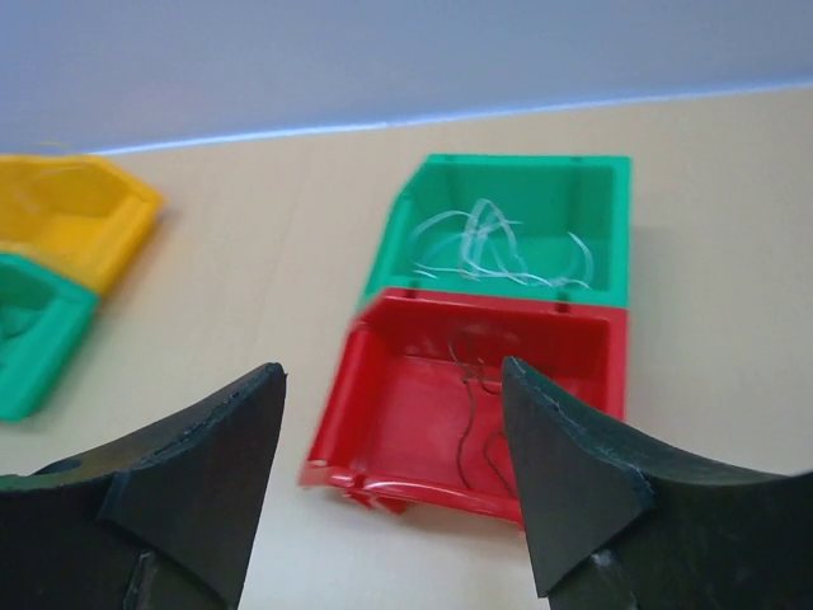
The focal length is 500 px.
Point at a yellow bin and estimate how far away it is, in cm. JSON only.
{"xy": [78, 215], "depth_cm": 54.1}
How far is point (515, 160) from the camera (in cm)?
35.2
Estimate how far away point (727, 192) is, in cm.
40.0
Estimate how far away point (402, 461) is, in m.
0.328
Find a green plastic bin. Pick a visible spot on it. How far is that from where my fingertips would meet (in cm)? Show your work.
Where the fingertips would meet: pixel (391, 373), depth ≈ 14.9 cm
Green plastic bin: pixel (565, 203), depth ≈ 36.6 cm
Forward = object depth - fingertip depth = 36.6 - 14.9 = 21.7 cm
Right of the fingertips ≈ 12.0 cm
Down from the fingertips ≈ -9.6 cm
Total distance = sqrt(forward^2 + right^2 + down^2) = sqrt(21.7^2 + 12.0^2 + (-9.6)^2) = 26.6 cm
